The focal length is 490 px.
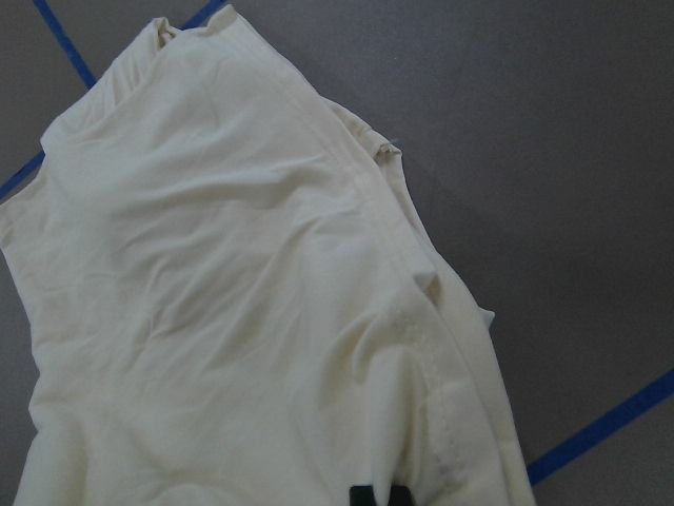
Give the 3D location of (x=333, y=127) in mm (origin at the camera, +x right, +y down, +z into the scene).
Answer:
(-3, -81, 316)

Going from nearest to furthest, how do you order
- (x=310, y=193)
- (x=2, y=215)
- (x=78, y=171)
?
(x=310, y=193) < (x=78, y=171) < (x=2, y=215)

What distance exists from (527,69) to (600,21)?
52 mm

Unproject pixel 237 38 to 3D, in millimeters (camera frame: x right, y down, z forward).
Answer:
(-72, -153, 349)

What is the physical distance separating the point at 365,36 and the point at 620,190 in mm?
195

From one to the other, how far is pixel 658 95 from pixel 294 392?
27.3 centimetres

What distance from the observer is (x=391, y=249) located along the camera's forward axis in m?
0.28

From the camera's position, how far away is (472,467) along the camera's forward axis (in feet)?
0.63

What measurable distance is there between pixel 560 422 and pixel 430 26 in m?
0.26

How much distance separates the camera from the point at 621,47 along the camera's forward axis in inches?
11.63

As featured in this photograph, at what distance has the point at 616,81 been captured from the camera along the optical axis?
29.3cm

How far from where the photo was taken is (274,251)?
0.30 m

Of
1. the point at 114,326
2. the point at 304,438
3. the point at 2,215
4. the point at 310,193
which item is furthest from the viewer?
the point at 2,215

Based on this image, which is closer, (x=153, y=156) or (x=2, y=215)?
(x=153, y=156)

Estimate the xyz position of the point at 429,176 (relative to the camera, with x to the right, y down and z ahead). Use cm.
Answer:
(5.8, -4.8, 31.4)

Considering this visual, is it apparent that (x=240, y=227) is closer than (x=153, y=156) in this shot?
Yes

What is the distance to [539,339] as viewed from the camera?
28.0cm

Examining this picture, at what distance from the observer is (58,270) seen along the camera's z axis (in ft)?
1.18

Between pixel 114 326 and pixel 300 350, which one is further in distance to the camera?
pixel 114 326

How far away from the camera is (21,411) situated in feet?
1.20

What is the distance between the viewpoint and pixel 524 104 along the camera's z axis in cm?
30.5

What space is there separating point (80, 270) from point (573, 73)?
35.8 centimetres

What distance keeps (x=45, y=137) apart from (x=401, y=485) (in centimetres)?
36.9
